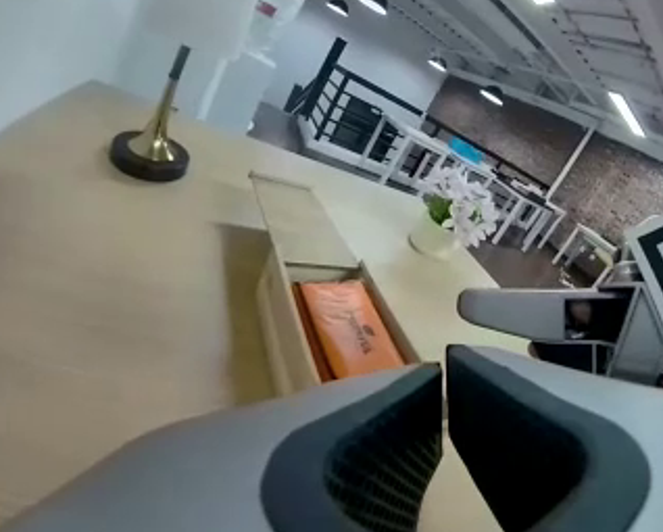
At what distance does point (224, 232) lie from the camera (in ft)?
1.56

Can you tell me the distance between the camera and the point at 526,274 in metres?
3.07

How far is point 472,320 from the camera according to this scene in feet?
0.66

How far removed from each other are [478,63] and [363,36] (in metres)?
2.05

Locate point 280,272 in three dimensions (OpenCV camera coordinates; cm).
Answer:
(-5.0, 0.7, 32.8)

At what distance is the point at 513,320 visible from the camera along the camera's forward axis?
0.585 feet

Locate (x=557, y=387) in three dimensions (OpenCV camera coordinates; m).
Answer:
(0.055, 0.035, 0.067)

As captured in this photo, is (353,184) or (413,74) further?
(413,74)

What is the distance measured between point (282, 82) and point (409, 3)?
8.336ft

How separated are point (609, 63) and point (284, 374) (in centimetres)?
434.0

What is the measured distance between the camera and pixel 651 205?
103.22 inches

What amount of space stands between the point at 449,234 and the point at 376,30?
5.44 m

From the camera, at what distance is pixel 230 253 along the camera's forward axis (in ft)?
1.47

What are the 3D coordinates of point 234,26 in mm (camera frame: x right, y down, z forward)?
(-164, -327, 388)

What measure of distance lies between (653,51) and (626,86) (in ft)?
4.75

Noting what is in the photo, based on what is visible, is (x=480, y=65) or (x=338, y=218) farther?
(x=480, y=65)

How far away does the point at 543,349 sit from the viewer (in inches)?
7.26

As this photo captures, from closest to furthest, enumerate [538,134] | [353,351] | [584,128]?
[353,351], [584,128], [538,134]

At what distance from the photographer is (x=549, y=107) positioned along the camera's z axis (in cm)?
367.8

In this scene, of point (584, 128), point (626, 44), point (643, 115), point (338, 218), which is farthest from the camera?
point (584, 128)

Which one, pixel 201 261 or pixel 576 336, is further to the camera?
pixel 201 261

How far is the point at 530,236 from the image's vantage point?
12.153 ft

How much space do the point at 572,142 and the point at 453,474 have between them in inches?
199.13
